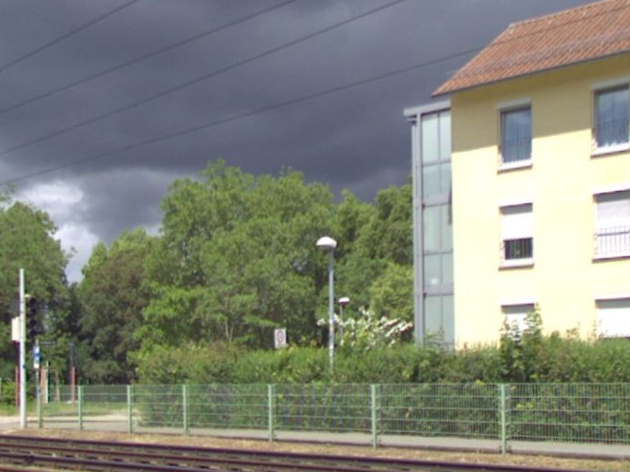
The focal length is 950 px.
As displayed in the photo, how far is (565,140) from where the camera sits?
25833mm

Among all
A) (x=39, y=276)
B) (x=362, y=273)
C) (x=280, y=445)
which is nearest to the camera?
(x=280, y=445)

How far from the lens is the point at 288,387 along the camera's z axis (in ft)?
69.0

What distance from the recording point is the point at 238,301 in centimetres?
7224

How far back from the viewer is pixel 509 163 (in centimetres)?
2694

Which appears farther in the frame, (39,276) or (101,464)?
(39,276)

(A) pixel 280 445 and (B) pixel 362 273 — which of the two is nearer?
(A) pixel 280 445

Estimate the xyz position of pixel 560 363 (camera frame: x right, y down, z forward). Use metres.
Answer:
(4.29, 2.22, 17.24)

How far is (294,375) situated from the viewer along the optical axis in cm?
2114

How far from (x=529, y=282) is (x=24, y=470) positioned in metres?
15.2

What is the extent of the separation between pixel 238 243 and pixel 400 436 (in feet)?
197

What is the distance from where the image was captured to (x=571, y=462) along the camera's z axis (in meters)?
14.3

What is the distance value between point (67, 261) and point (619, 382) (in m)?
47.7

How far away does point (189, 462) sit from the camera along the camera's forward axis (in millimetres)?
15455

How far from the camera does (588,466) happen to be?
45.7 feet

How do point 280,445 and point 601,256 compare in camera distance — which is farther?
point 601,256

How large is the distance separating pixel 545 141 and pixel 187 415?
1167 cm

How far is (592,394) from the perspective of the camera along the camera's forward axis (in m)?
16.8

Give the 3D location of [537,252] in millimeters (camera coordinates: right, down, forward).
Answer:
(6875, 580, 30880)

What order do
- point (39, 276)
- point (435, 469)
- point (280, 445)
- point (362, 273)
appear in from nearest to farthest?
point (435, 469) → point (280, 445) → point (39, 276) → point (362, 273)

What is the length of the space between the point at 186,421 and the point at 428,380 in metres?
7.09

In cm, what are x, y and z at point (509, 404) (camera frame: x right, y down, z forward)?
(305, 261, 1529)

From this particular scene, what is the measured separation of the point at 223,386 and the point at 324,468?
8942 millimetres
